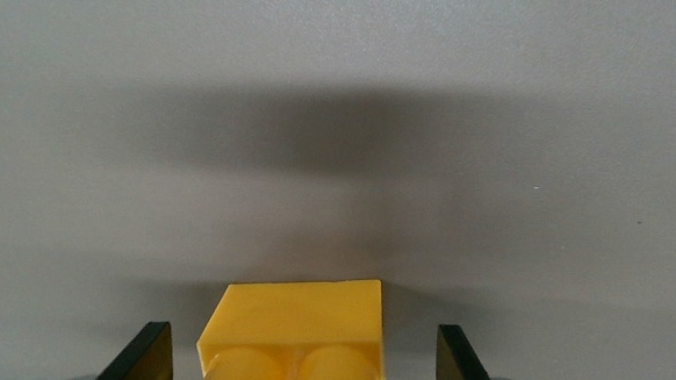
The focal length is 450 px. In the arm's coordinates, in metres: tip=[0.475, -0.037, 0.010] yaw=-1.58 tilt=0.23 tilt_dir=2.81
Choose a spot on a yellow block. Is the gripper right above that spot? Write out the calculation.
Yellow block: at (296, 339)
Where the gripper would land: (306, 334)
Offset right in the image ~ 0.000 m
Offset up in the image ~ 0.010 m
Image right, in the arm's axes = (cos(yaw), sin(yaw)) = (cos(-1.58), sin(-1.58)) = (-0.009, -1.000)
Image up, in the arm's axes = (-sin(yaw), cos(yaw)) = (1.000, -0.009)
Move = offset right * image right + offset up * image up = 0.000 * (-0.009, -1.000) + 0.010 * (1.000, -0.009) = (0.010, 0.000) m
Goal = tip + move = (0.475, -0.037) + (0.010, 0.000) = (0.485, -0.037) m
Distance to move = sqrt(0.010**2 + 0.000**2) = 0.010 m
Lined up (within 0.02 m)? 0.010 < 0.02, so yes
